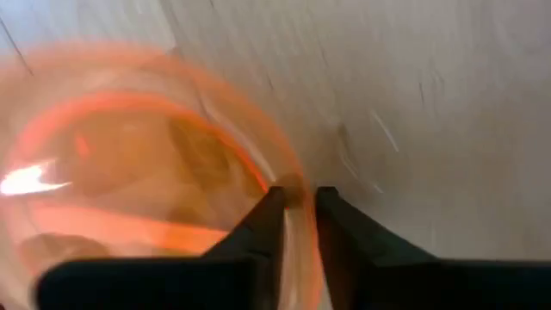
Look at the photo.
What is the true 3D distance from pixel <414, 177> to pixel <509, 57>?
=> 5cm
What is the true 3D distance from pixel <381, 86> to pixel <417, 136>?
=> 2cm
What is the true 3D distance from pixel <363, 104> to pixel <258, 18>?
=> 5cm
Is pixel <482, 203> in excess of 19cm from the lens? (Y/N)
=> N
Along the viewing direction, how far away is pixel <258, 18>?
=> 9cm
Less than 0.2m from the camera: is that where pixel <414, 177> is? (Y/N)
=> Y
